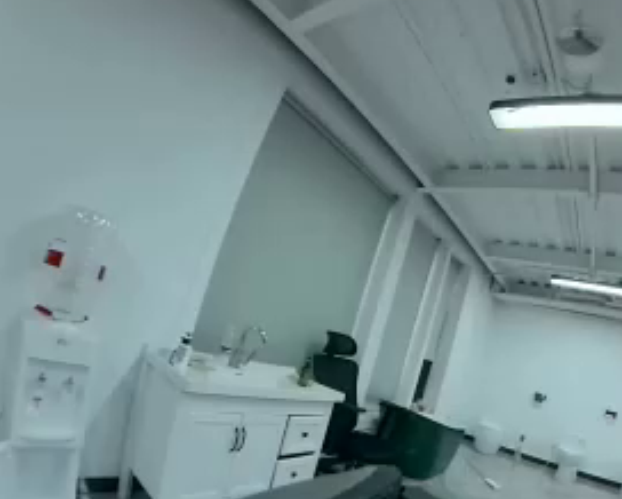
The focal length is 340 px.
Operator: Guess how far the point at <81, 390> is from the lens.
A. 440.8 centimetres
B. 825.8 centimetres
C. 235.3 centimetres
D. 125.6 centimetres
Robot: D
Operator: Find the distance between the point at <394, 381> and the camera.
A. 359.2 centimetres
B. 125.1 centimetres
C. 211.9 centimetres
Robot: A
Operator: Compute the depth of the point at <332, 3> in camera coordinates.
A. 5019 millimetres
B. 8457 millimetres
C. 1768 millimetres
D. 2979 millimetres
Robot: C
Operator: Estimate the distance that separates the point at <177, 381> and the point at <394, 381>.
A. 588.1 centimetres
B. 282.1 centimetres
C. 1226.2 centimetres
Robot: B
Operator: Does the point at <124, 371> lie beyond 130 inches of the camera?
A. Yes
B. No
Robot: B
